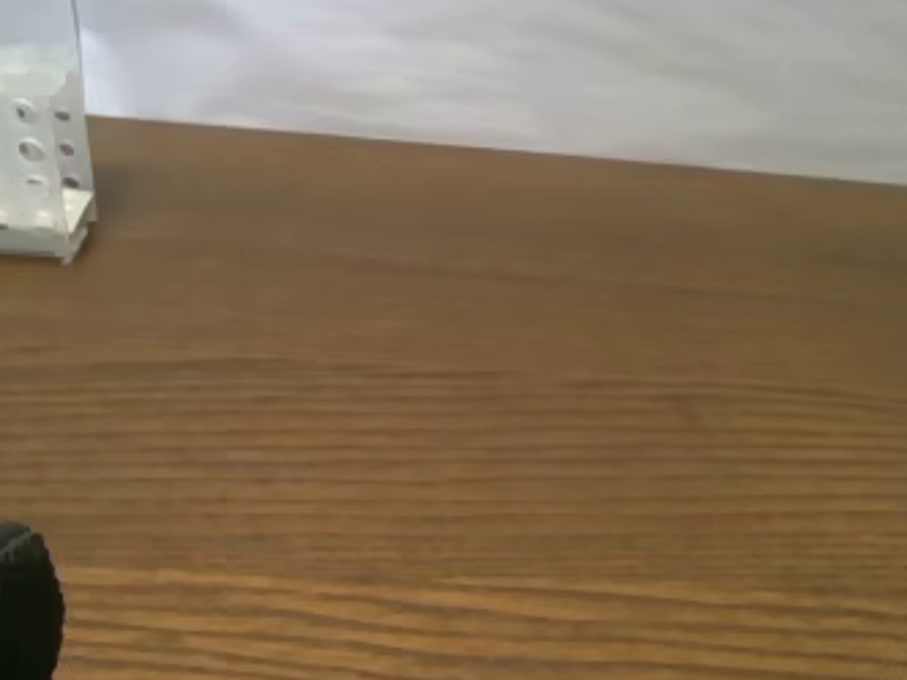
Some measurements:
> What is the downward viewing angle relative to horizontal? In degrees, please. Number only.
35
